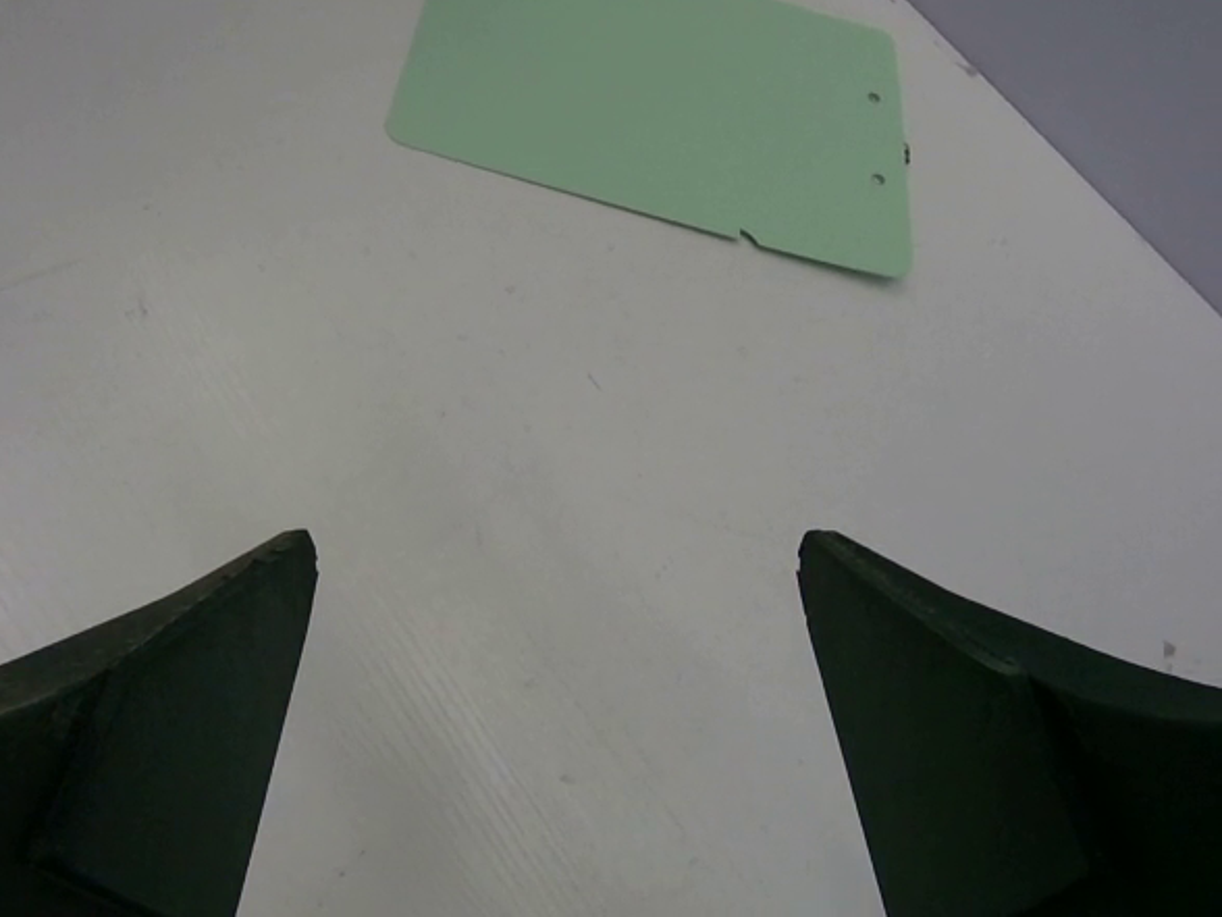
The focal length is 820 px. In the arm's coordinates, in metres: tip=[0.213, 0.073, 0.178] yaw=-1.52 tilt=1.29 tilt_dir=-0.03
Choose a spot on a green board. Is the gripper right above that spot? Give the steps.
Green board: pixel (582, 65)
Where the gripper would land: (431, 691)
Offset right in the image ≈ 0.068 m
Offset up in the image ≈ 0.360 m
Image right, in the arm's axes = (cos(yaw), sin(yaw)) = (cos(-1.52), sin(-1.52)) = (0.051, -0.999)
Image up, in the arm's axes = (-sin(yaw), cos(yaw)) = (0.999, 0.051)
Move = offset right * image right + offset up * image up = 0.068 * (0.051, -0.999) + 0.360 * (0.999, 0.051) = (0.363, -0.050) m
Target = tip + move = (0.213, 0.073) + (0.363, -0.050) = (0.576, 0.023) m
Length of the move = sqrt(0.363^2 + (-0.050)^2) = 0.366 m
Lined up (within 0.02 m)? 0.366 >= 0.02, so no
